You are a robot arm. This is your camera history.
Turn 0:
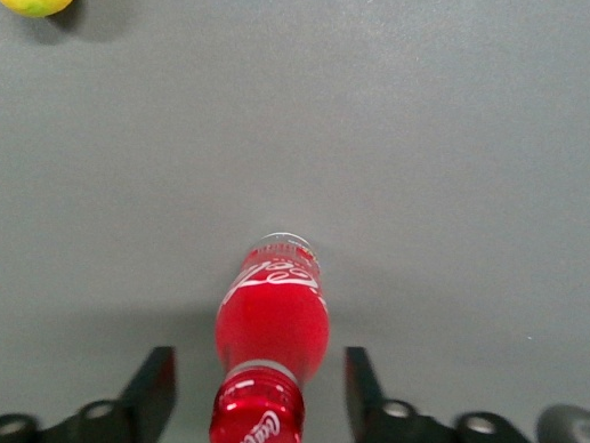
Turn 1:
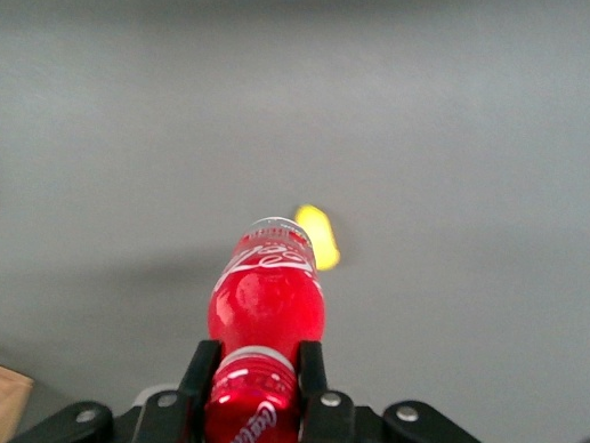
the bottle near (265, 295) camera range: 6 inches
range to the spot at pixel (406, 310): 25 inches
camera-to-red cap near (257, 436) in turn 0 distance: 4 inches
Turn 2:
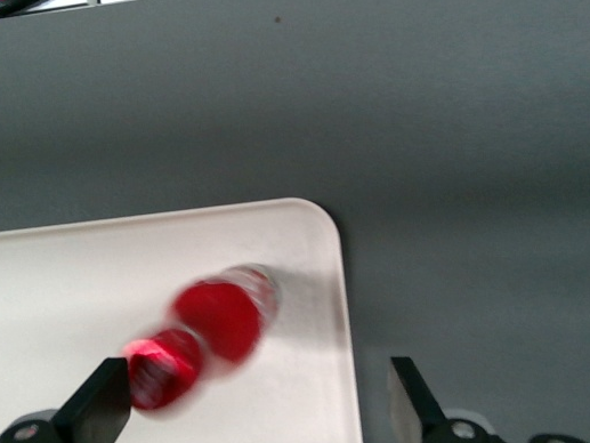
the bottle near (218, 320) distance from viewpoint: 8 inches
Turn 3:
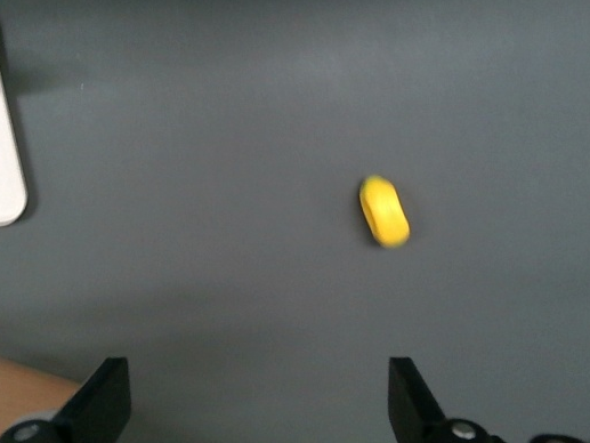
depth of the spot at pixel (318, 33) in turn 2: 13 inches
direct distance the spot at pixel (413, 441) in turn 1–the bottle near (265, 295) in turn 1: 3 inches
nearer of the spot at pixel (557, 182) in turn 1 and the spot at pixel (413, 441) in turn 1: the spot at pixel (413, 441) in turn 1
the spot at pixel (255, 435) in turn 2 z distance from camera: 13 inches
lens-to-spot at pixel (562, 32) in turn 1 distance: 22 inches
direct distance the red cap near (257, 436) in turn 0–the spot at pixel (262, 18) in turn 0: 10 inches
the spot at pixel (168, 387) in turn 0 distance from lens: 6 inches
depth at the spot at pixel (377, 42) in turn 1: 22 inches
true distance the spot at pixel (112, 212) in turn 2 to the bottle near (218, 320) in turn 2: 7 inches
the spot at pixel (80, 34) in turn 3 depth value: 20 inches
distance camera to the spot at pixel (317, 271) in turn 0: 12 inches
